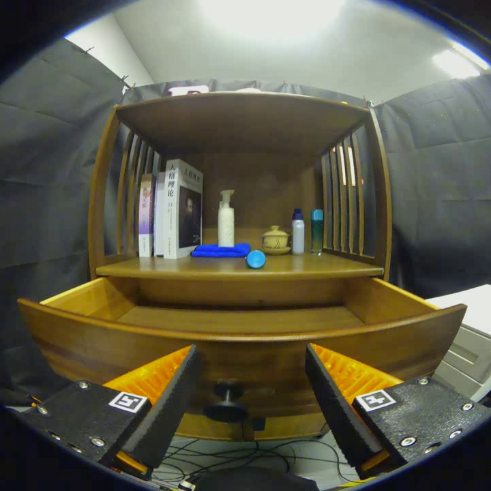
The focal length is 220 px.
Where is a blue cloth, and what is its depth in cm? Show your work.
Location: (209, 249)
Edge pixels: (194, 249), (250, 249)
Apparent size = 250 - 194 = 56 px
Actual size: about 13.7 cm
Depth = focal length * actual size / apparent size = 220 * 13.7 / 56 = 53.8 cm
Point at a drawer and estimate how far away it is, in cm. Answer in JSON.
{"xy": [376, 333], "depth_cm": 15.2}
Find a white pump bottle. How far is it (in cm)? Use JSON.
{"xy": [225, 212], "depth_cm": 57.6}
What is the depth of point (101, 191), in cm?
32.5
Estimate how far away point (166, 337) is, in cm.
15.1
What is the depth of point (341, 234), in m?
0.548
